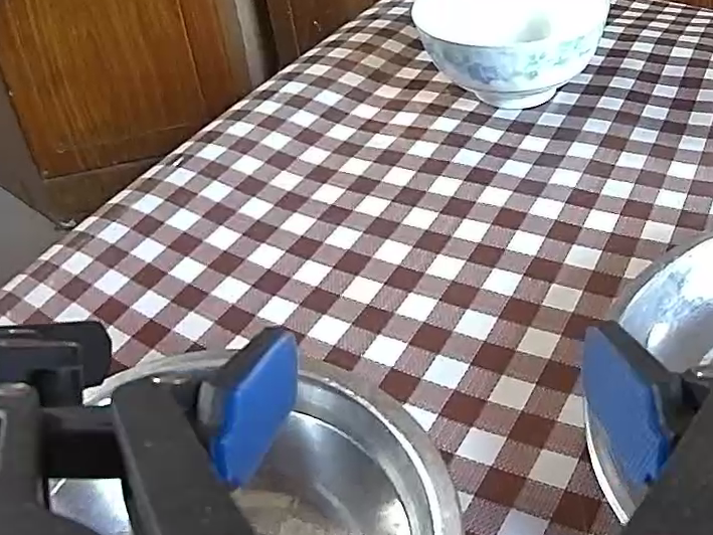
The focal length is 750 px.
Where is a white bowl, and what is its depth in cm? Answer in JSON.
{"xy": [510, 65], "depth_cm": 44.0}
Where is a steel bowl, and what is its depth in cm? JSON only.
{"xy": [347, 474], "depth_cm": 24.4}
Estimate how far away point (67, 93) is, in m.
1.074
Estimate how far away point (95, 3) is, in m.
1.013
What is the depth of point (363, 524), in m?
0.236
